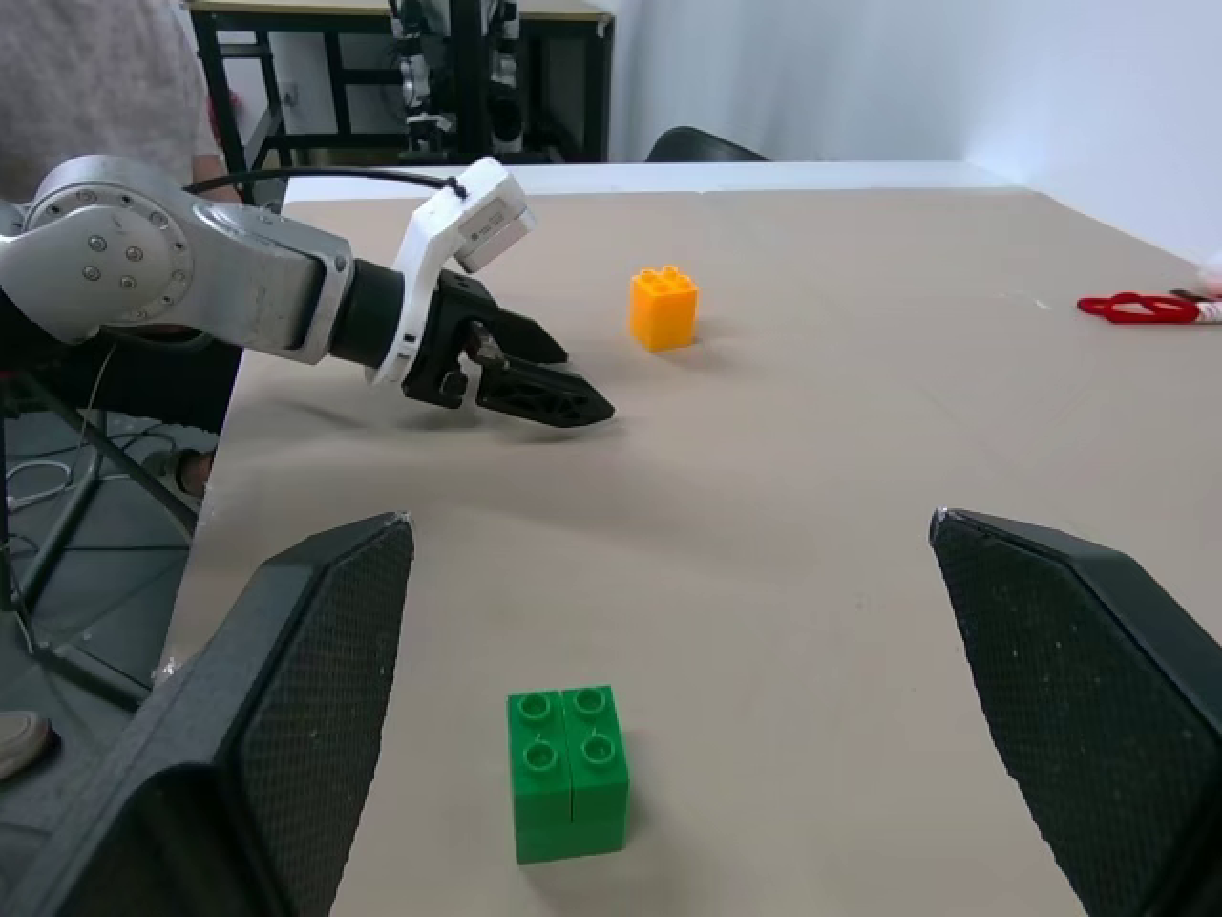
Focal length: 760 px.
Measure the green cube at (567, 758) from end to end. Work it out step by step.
True span ≈ 4.7 cm
Endpoints: (562, 690), (576, 856)
Span in the image = √((576 − 562)² + (856 − 690)²) = 167 px
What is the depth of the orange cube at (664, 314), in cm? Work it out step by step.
True span ≈ 5.1 cm
Endpoints: (664, 266), (664, 350)
Span in the image = 350 − 266 = 84 px
Depth = focal length × true span ÷ span in the image = 760 × 5.1 ÷ 84 = 46.1 cm
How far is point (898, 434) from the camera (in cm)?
40.5
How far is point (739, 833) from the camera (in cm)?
22.0
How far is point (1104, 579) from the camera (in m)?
0.073
